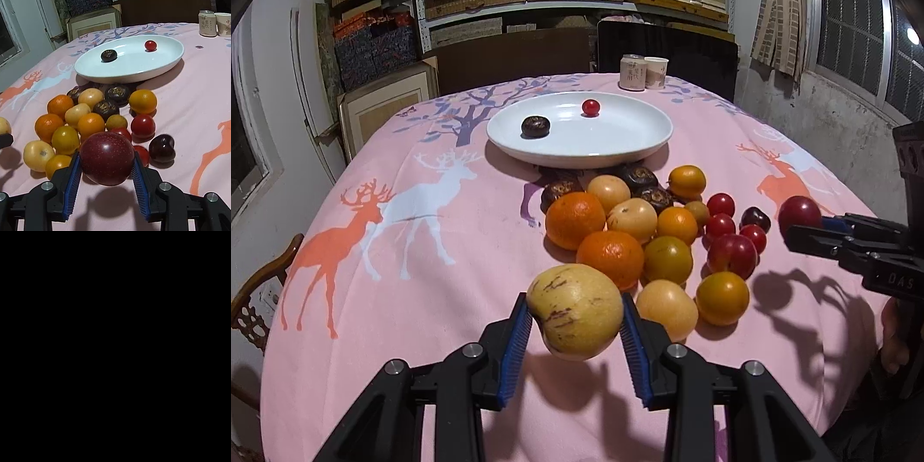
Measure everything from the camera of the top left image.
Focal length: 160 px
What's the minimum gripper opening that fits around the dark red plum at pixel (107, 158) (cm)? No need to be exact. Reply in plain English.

I'd put it at 4 centimeters.

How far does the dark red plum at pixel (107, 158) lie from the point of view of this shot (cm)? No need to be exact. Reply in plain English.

Somewhere near 10 centimeters.

